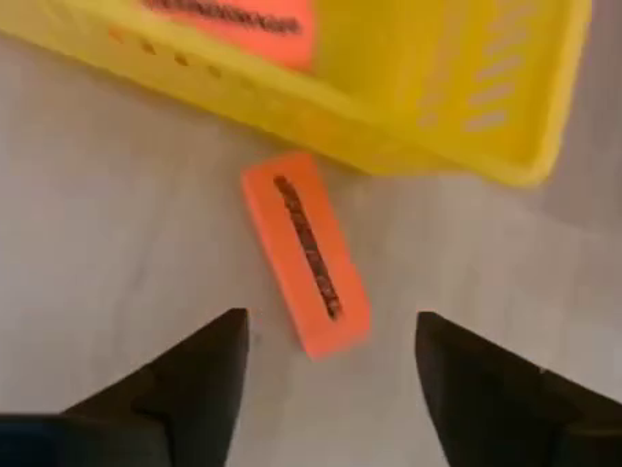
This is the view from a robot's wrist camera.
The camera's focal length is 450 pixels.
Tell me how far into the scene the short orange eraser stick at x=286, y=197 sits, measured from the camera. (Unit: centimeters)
It's roughly 13.2 cm from the lens.
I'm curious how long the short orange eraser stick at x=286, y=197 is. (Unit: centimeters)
6.0 cm or so.
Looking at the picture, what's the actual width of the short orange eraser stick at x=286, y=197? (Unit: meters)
Just about 0.023 m.
